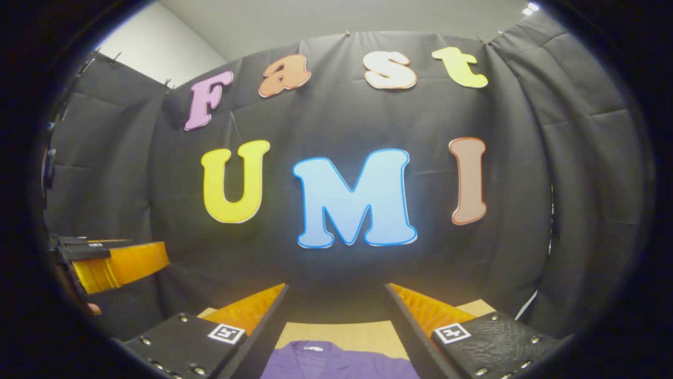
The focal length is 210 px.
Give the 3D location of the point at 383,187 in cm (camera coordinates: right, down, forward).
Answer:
(13.7, -0.7, 57.4)

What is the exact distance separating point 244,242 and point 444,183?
69.0 centimetres

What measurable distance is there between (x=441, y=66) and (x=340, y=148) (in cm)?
61.7

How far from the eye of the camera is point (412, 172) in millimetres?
581

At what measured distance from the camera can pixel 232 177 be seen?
25.26 inches

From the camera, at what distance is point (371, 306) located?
57.6 centimetres

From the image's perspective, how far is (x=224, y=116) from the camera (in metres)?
0.668

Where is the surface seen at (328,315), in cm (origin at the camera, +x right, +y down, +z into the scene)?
(-3.0, 49.9, 58.7)

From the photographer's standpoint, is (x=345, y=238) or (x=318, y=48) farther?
(x=318, y=48)

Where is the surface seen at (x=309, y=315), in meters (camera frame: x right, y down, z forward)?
(-0.099, 0.507, 0.592)

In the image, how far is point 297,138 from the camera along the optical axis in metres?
0.631

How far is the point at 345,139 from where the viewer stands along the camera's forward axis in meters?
0.614

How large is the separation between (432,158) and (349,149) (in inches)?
10.31

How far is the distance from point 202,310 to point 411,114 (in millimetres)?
1245

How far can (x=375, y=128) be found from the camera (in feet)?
2.004

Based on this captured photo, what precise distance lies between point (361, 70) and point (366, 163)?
44.2cm

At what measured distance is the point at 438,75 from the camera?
61.6cm

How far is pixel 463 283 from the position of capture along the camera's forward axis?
1.832 feet

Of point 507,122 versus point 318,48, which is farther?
point 318,48

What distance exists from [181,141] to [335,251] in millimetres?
776
